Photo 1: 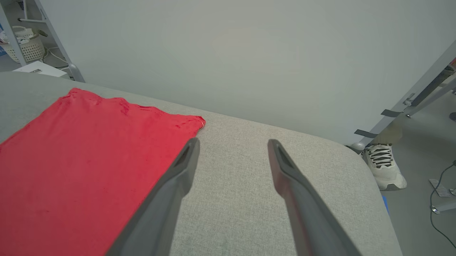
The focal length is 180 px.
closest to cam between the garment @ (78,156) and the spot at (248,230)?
The spot at (248,230)
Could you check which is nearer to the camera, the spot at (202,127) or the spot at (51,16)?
The spot at (202,127)
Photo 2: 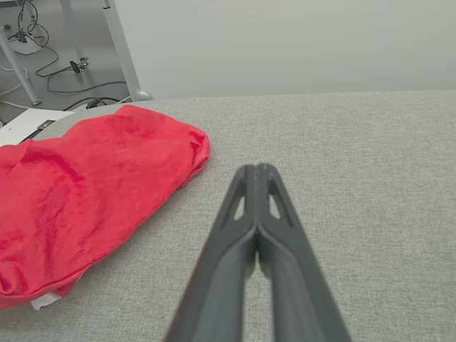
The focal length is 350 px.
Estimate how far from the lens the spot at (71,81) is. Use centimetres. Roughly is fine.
Approx. 146 cm
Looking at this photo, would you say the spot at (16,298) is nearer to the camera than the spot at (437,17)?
Yes
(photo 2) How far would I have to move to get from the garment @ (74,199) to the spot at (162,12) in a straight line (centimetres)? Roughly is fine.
Approx. 49 cm
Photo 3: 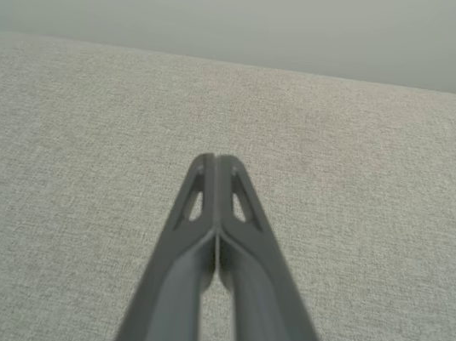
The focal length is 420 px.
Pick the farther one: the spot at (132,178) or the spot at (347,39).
The spot at (347,39)
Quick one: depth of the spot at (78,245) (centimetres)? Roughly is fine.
Approx. 25 cm
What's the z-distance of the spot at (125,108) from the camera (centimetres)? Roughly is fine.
Approx. 35 cm
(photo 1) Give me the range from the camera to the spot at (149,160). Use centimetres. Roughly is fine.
Approx. 31 cm
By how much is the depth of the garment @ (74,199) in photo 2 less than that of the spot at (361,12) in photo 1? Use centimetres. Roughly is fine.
9 cm
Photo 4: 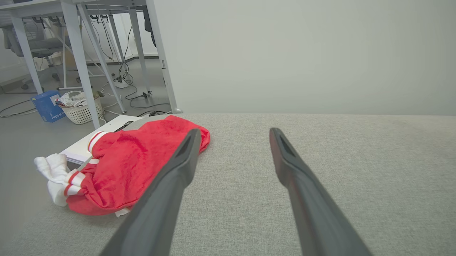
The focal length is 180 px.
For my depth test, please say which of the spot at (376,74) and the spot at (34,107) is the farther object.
The spot at (34,107)
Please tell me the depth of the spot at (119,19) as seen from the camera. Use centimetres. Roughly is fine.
Approx. 244 cm
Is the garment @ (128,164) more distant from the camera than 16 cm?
Yes
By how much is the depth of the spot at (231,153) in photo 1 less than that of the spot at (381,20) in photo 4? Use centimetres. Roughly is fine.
15 cm
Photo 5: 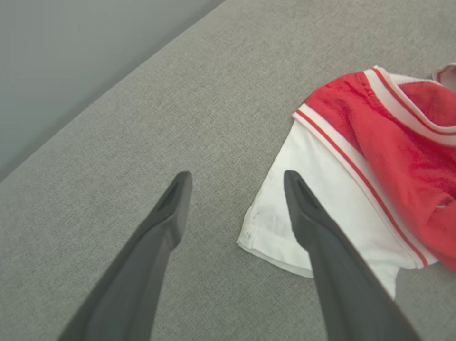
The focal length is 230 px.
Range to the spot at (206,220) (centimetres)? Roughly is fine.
Approx. 20 cm
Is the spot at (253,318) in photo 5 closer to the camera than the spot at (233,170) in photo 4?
Yes
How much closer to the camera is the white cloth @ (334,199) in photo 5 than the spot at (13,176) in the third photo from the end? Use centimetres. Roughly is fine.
9 cm
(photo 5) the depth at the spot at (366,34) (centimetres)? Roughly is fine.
Approx. 23 cm
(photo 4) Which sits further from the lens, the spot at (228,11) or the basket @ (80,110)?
The basket @ (80,110)
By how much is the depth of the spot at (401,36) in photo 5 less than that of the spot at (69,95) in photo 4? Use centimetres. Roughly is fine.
107 cm
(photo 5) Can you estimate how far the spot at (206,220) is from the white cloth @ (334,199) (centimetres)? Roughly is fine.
Approx. 11 cm
